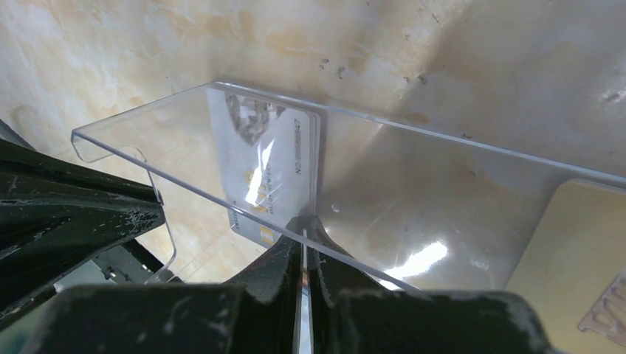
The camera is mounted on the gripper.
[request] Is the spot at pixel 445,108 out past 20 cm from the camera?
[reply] No
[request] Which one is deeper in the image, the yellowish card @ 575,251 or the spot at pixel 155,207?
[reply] The spot at pixel 155,207
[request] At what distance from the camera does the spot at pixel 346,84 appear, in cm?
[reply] 11.1 cm
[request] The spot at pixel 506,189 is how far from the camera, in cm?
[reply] 10.0 cm
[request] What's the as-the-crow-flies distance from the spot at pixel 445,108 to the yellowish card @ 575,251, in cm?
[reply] 6.1 cm
